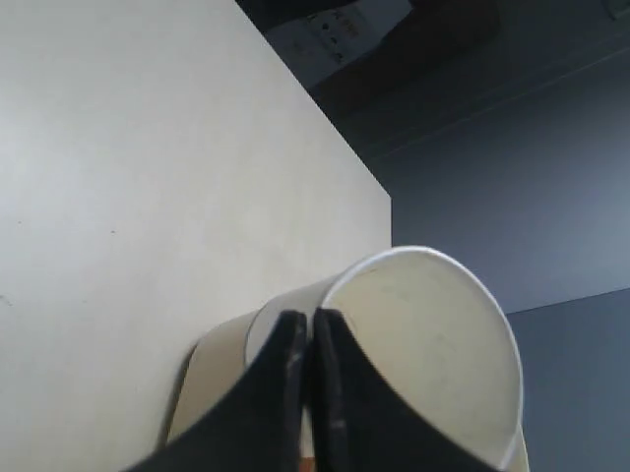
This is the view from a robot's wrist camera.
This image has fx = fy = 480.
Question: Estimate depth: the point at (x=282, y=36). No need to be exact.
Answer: Approximately 135cm.

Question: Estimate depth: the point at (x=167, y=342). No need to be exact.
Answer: Approximately 31cm.

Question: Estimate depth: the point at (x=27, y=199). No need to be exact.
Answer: Approximately 26cm.

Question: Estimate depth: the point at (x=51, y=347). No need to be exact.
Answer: Approximately 25cm.

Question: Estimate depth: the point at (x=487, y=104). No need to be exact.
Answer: Approximately 134cm.

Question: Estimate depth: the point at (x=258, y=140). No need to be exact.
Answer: Approximately 47cm.

